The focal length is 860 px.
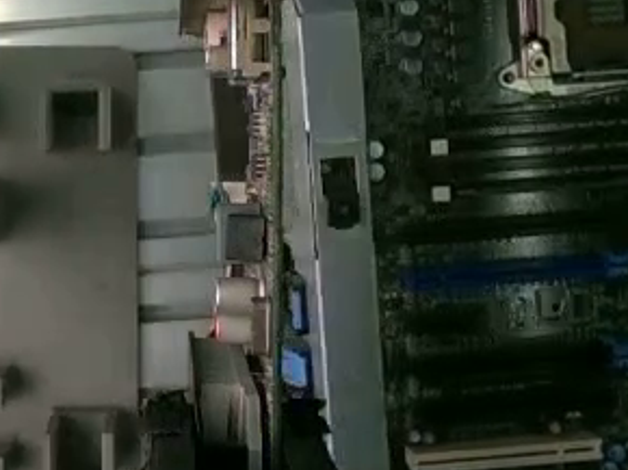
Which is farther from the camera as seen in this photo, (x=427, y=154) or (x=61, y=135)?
(x=427, y=154)

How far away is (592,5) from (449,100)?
0.254 ft

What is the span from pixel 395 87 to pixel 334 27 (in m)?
0.159

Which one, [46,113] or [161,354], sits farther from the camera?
[161,354]

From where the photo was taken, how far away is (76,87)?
0.347 meters

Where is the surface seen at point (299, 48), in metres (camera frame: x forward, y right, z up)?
(0.235, -0.004, 0.051)

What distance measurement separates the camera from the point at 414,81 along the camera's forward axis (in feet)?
1.283

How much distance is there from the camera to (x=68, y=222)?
387 mm

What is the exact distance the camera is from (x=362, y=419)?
246mm

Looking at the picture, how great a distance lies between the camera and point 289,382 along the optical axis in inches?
10.84

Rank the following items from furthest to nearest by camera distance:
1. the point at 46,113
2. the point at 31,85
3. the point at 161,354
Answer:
1. the point at 161,354
2. the point at 31,85
3. the point at 46,113

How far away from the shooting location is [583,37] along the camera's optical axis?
0.401 m

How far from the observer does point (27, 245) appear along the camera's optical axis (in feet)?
1.262

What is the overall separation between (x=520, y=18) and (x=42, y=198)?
0.232 m

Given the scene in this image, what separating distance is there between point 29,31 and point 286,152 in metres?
0.180

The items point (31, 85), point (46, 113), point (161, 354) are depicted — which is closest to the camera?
point (46, 113)

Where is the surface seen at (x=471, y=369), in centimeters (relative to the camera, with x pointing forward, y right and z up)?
(40.8, 7.0, -6.1)

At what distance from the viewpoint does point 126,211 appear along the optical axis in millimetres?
392

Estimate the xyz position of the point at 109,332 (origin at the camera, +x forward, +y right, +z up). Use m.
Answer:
(0.395, -0.096, -0.046)

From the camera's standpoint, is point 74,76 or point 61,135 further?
point 74,76

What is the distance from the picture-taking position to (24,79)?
378mm

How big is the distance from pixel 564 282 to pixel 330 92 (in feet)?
0.705

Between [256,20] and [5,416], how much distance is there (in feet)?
0.997
